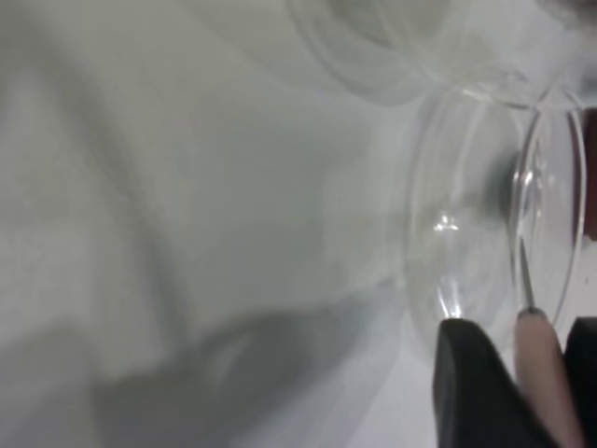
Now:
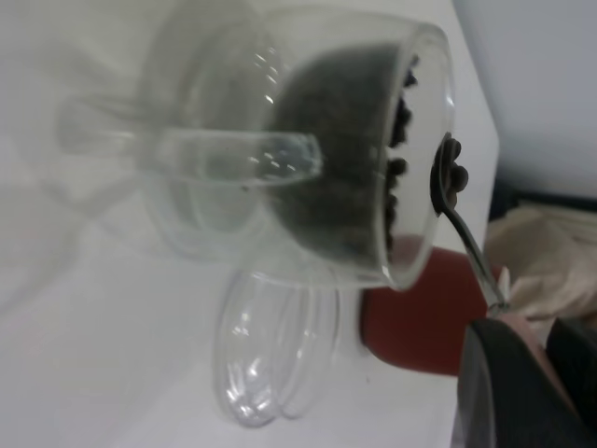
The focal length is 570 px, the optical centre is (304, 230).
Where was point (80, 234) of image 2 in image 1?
[167, 19]
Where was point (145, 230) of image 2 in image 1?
[284, 26]
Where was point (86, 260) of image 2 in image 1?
[188, 75]
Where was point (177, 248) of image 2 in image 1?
[340, 68]
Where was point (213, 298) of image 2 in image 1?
[401, 158]
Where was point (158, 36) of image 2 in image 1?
out of view
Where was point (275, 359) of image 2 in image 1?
[488, 253]
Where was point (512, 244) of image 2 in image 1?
out of view
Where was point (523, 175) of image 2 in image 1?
out of view
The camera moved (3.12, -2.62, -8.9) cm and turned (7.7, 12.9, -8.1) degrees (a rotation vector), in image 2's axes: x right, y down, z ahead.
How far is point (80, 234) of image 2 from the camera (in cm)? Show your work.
Same point in image 1: (167, 19)
Lens distortion: small
Corrected for the turn = (167, 19) rotated by (-7.7, -12.9, 8.1) degrees = (59, 63)
Disparity in y = 63 − 234 = -171 px
Pixels from centre = 63 − 230 = -167 px
Depth = (focal length × move down − pixels from centre × move ahead) ÷ disparity = (570 × (-2.62) − (-167) × (-8.9)) ÷ (-171) = (-1493.4 − 1486.3) ÷ (-171) = -2979.7 ÷ (-171) = 17.4 cm
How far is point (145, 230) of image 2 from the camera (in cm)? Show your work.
Same point in image 1: (284, 26)
Lens distortion: small
Corrected for the turn = (284, 26) rotated by (-7.7, -12.9, 8.1) degrees = (180, 95)
Disparity in y = 95 − 230 = -135 px
Pixels from centre = 95 − 230 = -135 px
Depth = (focal length × move down − pixels from centre × move ahead) ÷ disparity = (570 × (-2.62) − (-135) × (-8.9)) ÷ (-135) = (-1493.4 − 1201.5) ÷ (-135) = -2694.9 ÷ (-135) = 20.0 cm
